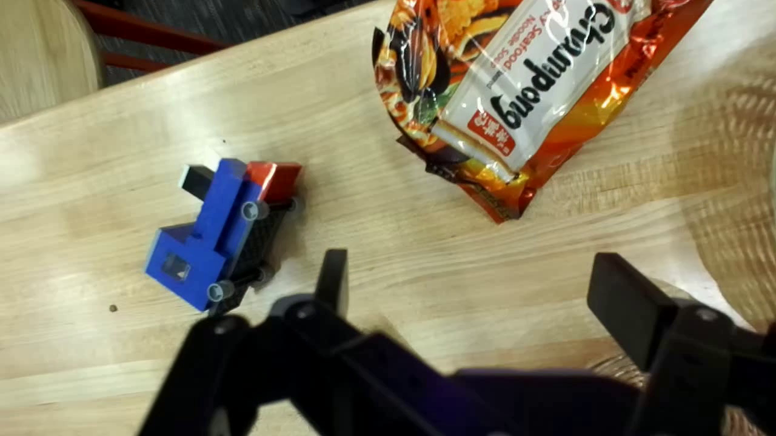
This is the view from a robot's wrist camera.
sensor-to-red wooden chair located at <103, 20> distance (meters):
0.758
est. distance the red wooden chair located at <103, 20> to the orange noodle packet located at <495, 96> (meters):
0.805
